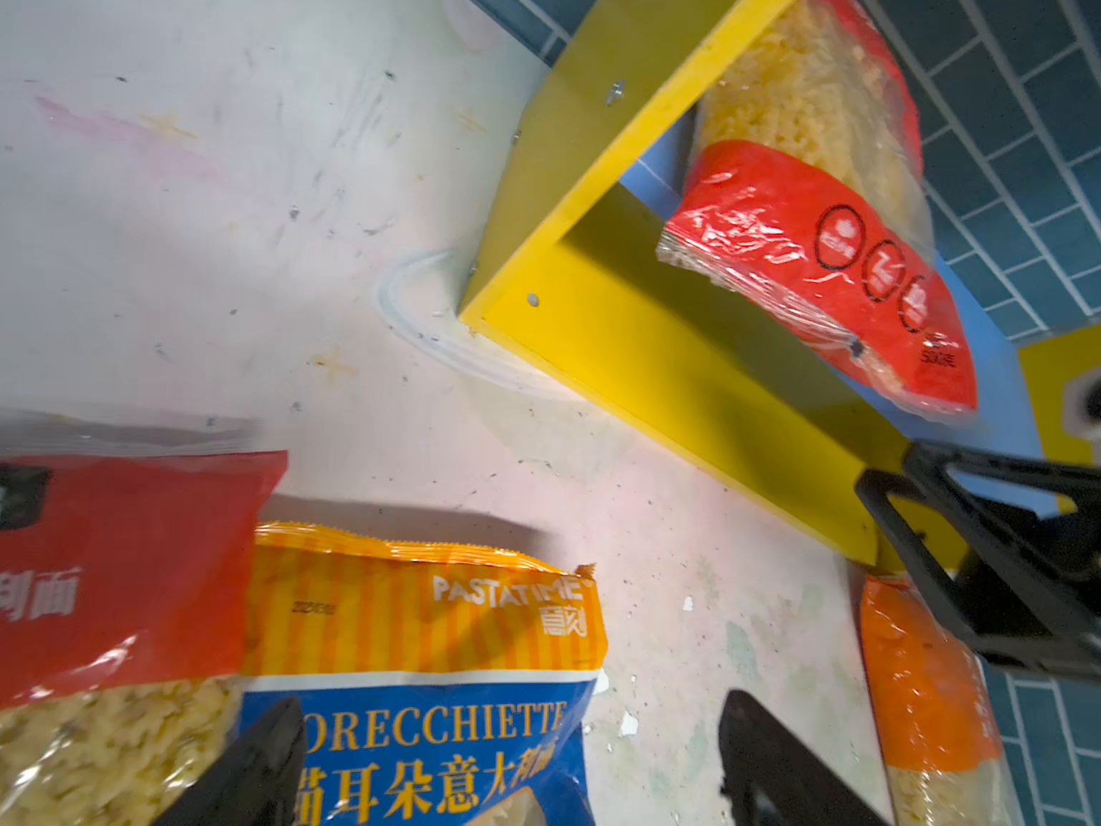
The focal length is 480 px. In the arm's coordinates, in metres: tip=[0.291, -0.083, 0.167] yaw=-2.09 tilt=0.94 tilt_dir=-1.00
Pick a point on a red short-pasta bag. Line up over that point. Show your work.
Red short-pasta bag: pixel (802, 217)
Going straight down, the gripper lands at: (341, 666)
Offset right in the image ≈ 0.113 m
Offset up in the image ≈ 0.146 m
Image right, in the arm's axes = (cos(yaw), sin(yaw)) = (cos(-2.09), sin(-2.09)) = (-0.496, -0.868)
Image up, in the arm's axes = (-sin(yaw), cos(yaw)) = (0.868, -0.496)
Move = offset right × image right + offset up × image up = 0.113 × (-0.496, -0.868) + 0.146 × (0.868, -0.496) = (0.071, -0.170) m
Goal = tip + move = (0.291, -0.083) + (0.071, -0.170) = (0.362, -0.253) m
Distance to move = √(0.071² + (-0.170)²) = 0.184 m
Lined up before the move (within 0.02 m)? 0.184 ≥ 0.02, so no
